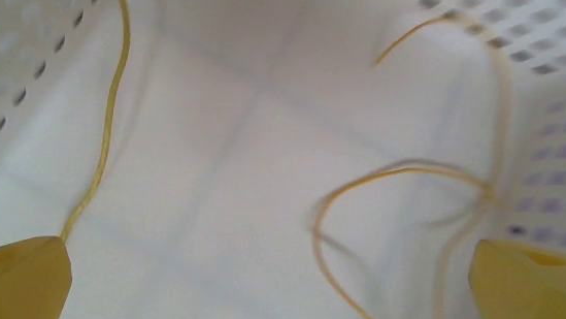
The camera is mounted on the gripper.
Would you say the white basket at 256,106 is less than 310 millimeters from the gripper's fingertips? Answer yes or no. Yes.
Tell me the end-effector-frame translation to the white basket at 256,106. Left by 6 millimeters, then down by 22 millimeters, then forward by 124 millimeters.
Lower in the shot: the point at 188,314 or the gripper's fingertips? The point at 188,314.
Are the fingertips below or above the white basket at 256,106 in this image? Below.
